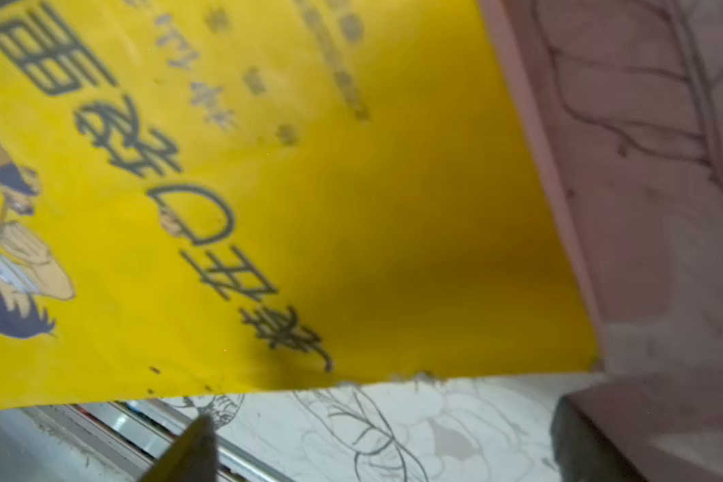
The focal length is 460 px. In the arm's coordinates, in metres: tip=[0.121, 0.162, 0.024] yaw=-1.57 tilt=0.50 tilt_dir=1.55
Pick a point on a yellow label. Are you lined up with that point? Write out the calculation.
Yellow label: pixel (136, 151)
Going straight down, the gripper lands at: (418, 373)
Gap right in the image ≈ -0.039 m
Gap up in the image ≈ 0.057 m
Image right, in the arm's axes = (cos(yaw), sin(yaw)) = (cos(-1.57), sin(-1.57)) = (0.001, -1.000)
Image up, in the arm's axes = (-sin(yaw), cos(yaw)) = (1.000, 0.001)
Move = gap right × image right + gap up × image up = -0.039 × (0.001, -1.000) + 0.057 × (1.000, 0.001) = (0.057, 0.039) m
Goal = tip + move = (0.121, 0.162) + (0.057, 0.039) = (0.178, 0.201) m
Distance to move = √(0.057² + 0.039²) = 0.069 m
Lined up (within 0.02 m)? 0.069 ≥ 0.02, so no
